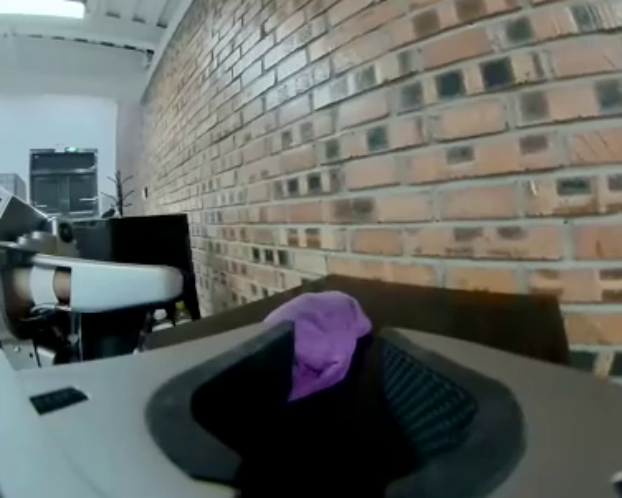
How far is the spot at (308, 37) from where the picture was taken, in mm? Reply in plain English.
=> Depth: 457 mm.
How far is the spot at (118, 154) from where the picture was taken, in mm? Reply in plain English.
=> Depth: 2814 mm.
How far is the spot at (523, 126) from where the picture was taken, in mm? Reply in plain English.
=> Depth: 235 mm.
How far is the spot at (164, 320) from where the picture was taken, in mm? Reply in plain English.
=> Depth: 791 mm.
